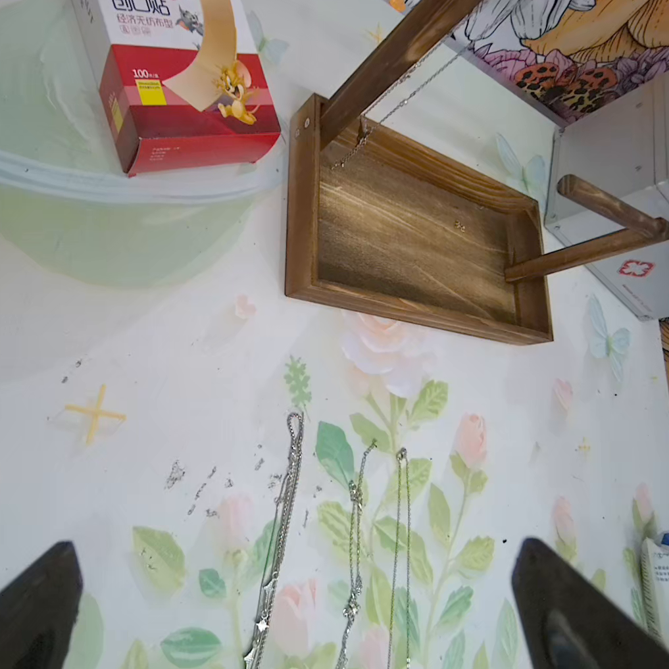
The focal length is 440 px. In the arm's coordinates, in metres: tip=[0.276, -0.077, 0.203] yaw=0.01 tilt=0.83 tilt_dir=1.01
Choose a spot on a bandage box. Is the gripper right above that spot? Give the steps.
Bandage box: at (160, 13)
Spot straight below the gripper: (130, 470)
Error right in the picture ≈ -0.008 m, ignoring height (the point only appears right of the landing spot because of the viewpoint)
Error up in the picture ≈ 0.265 m
Picture right, in the arm's axes = (cos(yaw), sin(yaw)) = (cos(0.01), sin(0.01)) = (1.000, 0.010)
Picture up, in the arm's axes = (-sin(yaw), cos(yaw)) = (-0.010, 1.000)
Move = error right · picture right + error up · picture up = -0.008 · (1.000, 0.010) + 0.265 · (-0.010, 1.000) = (-0.011, 0.265) m
Target = tip + move = (0.276, -0.077) + (-0.011, 0.265) = (0.265, 0.188) m
Distance to move = √((-0.011)² + 0.265²) = 0.265 m
Lined up (within 0.02 m)? 0.265 ≥ 0.02, so no
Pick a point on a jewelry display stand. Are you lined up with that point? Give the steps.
Jewelry display stand: at (415, 241)
Spot straight below the gripper: (130, 470)
Error right in the picture ≈ 0.249 m
Error up in the picture ≈ 0.186 m
Picture right, in the arm's axes = (cos(yaw), sin(yaw)) = (cos(0.01), sin(0.01)) = (1.000, 0.010)
Picture up, in the arm's axes = (-sin(yaw), cos(yaw)) = (-0.010, 1.000)
Move = error right · picture right + error up · picture up = 0.249 · (1.000, 0.010) + 0.186 · (-0.010, 1.000) = (0.247, 0.188) m
Target = tip + move = (0.276, -0.077) + (0.247, 0.188) = (0.523, 0.111) m
Distance to move = √(0.247² + 0.188²) = 0.310 m
Lined up (within 0.02 m)? 0.310 ≥ 0.02, so no
